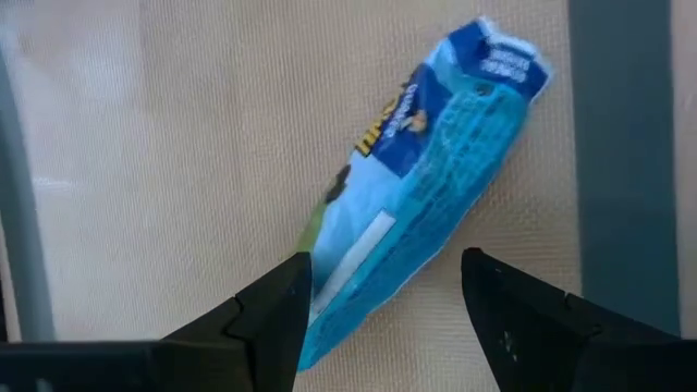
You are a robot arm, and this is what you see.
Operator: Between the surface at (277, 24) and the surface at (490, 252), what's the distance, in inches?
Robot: about 4.5 inches
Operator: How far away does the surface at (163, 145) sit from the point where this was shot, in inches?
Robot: about 6.1 inches
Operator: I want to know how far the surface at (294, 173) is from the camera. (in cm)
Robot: about 13.8 centimetres
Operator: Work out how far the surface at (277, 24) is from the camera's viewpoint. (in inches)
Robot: about 5.3 inches
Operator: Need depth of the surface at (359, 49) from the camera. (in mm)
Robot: about 125 millimetres
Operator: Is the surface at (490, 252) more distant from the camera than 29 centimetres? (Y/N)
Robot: N
